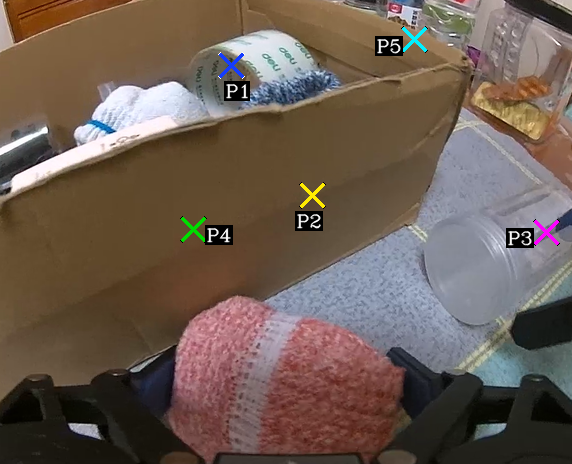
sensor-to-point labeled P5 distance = 16 centimeters
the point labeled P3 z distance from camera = 15 centimeters
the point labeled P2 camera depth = 13 centimeters
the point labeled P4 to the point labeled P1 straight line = 15 centimeters
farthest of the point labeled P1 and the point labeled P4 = the point labeled P1
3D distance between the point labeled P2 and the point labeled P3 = 13 centimeters
